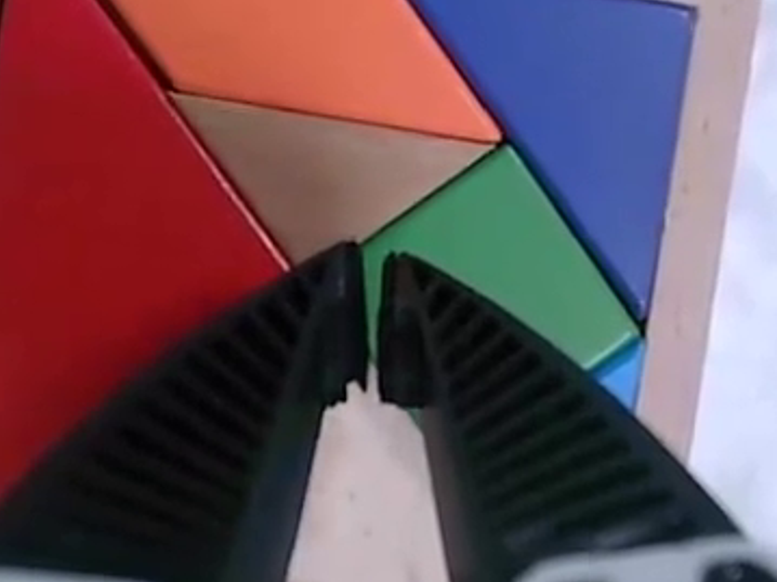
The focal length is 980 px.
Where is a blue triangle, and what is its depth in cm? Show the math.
Location: (572, 65)
Endpoints: (512, 137), (690, 11)
Size in pixels = √((690 − 512)² + (137 − 11)²) = 218 px
Actual size ≈ 3.2 cm
Depth = focal length × actual size / size in pixels = 980 × 3.2 / 218 = 14.4 cm
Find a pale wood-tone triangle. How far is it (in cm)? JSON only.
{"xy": [325, 180], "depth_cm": 14.3}
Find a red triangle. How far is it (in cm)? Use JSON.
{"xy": [109, 239], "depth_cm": 14.3}
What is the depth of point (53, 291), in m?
0.143
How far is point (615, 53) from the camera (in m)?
0.144
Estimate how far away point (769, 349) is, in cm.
15.1
